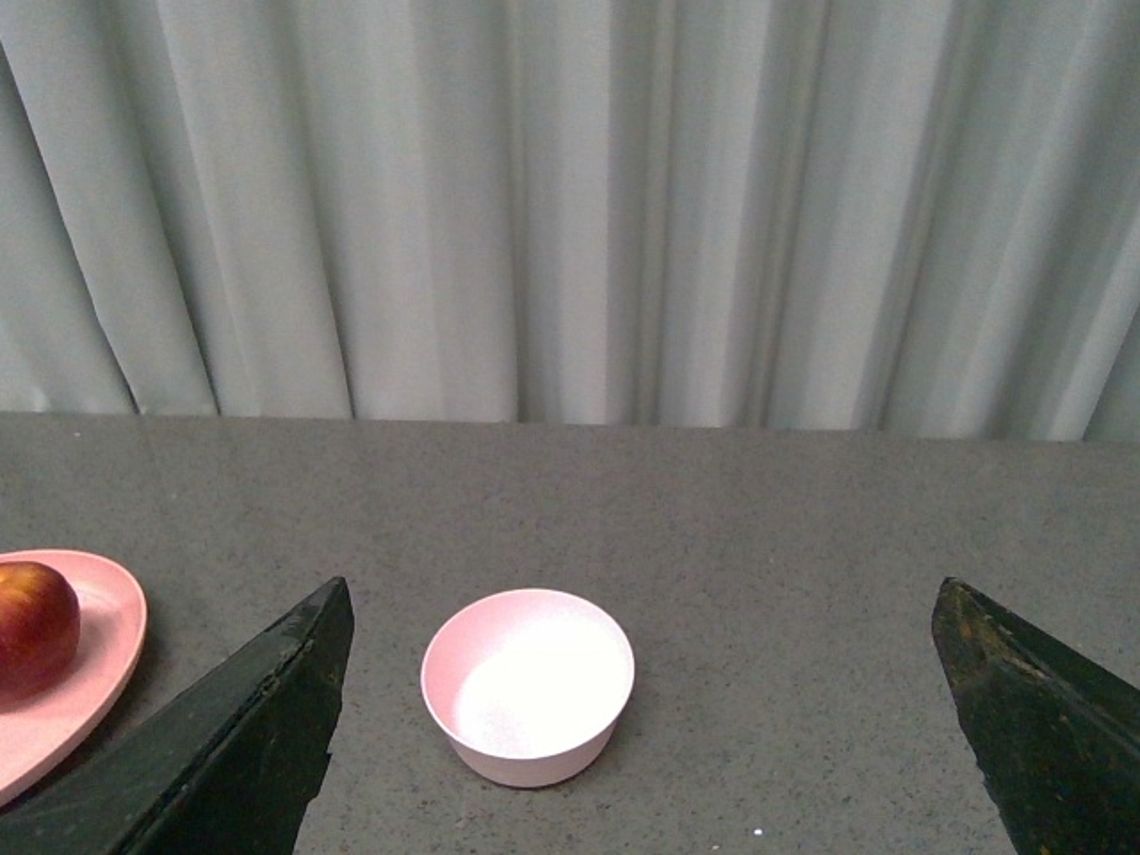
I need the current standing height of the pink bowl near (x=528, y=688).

0.037 metres

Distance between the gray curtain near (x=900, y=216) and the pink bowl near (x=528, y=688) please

0.510 metres

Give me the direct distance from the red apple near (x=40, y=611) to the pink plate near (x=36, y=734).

0.072 metres

